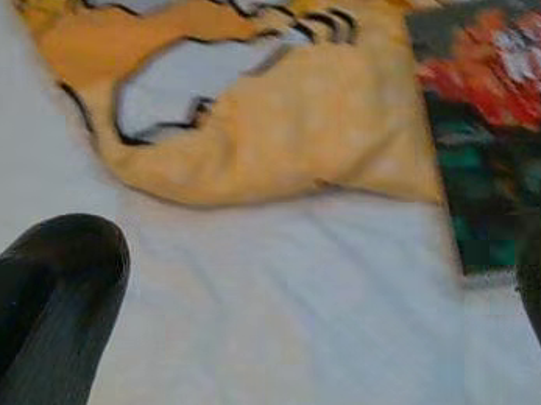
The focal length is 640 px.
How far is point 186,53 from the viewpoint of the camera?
460 millimetres

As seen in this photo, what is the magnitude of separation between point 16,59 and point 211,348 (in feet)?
1.03

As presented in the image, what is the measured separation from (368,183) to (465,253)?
0.07 m

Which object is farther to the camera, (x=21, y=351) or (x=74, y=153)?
(x=74, y=153)

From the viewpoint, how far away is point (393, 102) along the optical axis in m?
0.37

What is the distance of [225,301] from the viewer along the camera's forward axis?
1.074 ft

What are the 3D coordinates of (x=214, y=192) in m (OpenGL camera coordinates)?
(-0.032, 0.006, -0.362)

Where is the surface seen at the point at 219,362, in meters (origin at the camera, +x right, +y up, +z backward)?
(-0.025, -0.077, -0.306)

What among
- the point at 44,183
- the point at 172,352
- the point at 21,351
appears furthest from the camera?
the point at 44,183

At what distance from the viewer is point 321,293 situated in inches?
12.76

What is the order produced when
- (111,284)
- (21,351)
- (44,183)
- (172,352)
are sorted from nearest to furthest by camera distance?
1. (21,351)
2. (111,284)
3. (172,352)
4. (44,183)

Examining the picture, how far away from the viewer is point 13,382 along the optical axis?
0.06 metres

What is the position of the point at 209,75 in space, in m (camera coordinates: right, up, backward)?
(-0.042, 0.088, -0.436)

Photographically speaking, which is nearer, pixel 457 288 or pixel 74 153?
pixel 457 288

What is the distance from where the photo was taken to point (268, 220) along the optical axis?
1.174ft

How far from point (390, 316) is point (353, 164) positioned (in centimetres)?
8.9

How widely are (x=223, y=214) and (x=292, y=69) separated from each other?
103 millimetres

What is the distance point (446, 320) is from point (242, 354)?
0.329 feet

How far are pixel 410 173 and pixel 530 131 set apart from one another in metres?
0.07

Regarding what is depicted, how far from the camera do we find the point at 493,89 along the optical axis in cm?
37.1

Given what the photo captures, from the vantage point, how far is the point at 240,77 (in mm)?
414

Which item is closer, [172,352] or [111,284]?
[111,284]

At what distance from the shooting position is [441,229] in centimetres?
34.0
